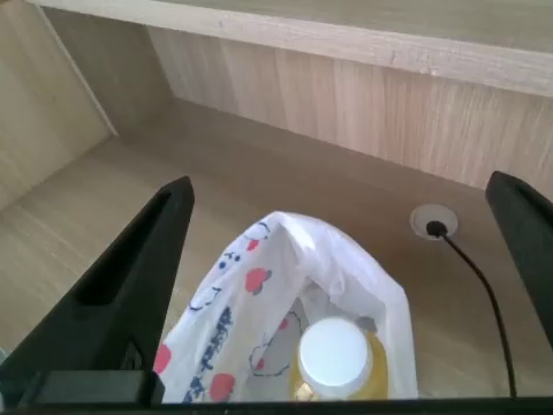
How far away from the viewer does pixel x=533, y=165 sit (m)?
The camera is 0.392 m from pixel x=533, y=165.
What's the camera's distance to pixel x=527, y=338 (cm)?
It's roughly 37.3 cm from the lens.
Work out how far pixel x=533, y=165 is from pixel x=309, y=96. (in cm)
About 30.9 cm apart.
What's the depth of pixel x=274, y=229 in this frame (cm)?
The depth is 34.9 cm.
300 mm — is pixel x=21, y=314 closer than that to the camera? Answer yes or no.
No.
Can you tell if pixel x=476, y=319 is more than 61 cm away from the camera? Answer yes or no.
No.
